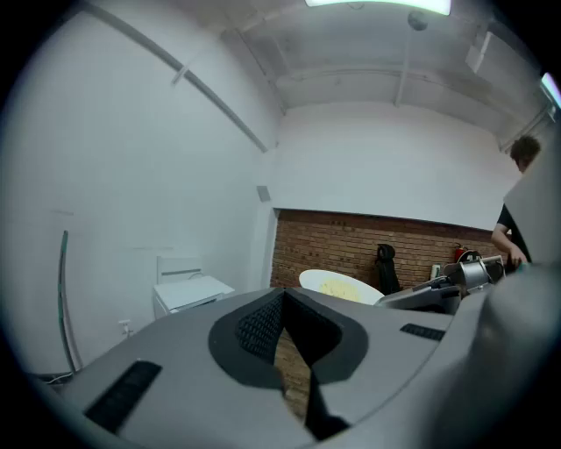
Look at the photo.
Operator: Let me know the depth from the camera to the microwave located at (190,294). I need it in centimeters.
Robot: 62.3 centimeters
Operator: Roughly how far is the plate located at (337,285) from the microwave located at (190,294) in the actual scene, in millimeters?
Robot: 813 millimeters
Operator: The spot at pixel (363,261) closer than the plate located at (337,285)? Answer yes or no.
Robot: No
